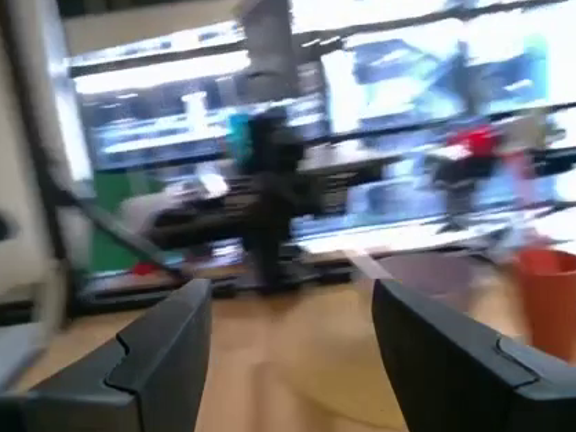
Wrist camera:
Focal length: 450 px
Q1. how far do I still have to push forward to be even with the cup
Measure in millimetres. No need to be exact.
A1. 289 mm

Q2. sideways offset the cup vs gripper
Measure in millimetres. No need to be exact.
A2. right 282 mm

